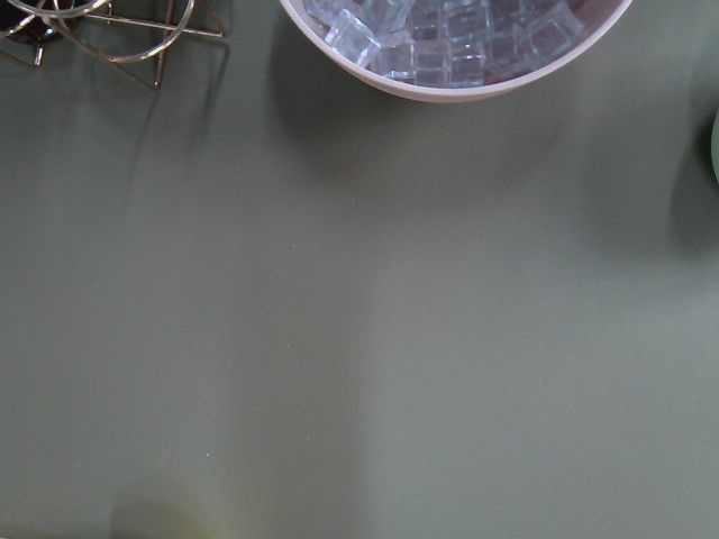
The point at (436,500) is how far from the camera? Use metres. 0.353m
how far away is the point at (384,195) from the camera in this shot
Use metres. 0.351m
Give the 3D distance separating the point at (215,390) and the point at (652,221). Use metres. 0.315m
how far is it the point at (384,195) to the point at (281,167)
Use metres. 0.073m
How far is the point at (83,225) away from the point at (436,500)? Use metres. 0.310m
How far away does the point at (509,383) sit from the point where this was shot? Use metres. 0.348m
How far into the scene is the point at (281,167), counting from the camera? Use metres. 0.355m
